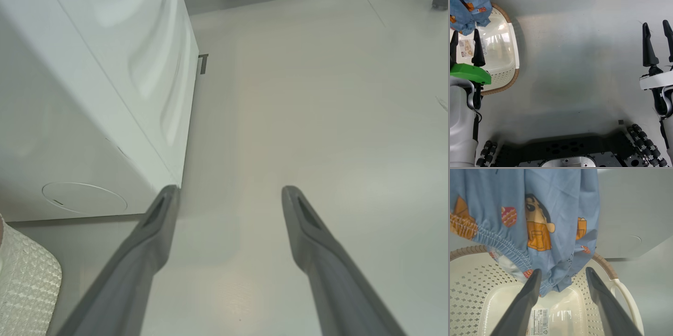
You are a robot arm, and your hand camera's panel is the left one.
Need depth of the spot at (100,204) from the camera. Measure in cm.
Approx. 35.1 cm

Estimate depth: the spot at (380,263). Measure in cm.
Approx. 30.9 cm

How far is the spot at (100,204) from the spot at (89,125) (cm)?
Approx. 15.3 cm

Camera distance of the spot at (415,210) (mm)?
Approx. 346 mm

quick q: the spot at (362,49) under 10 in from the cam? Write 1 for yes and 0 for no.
0

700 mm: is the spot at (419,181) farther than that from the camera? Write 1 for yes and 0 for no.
0

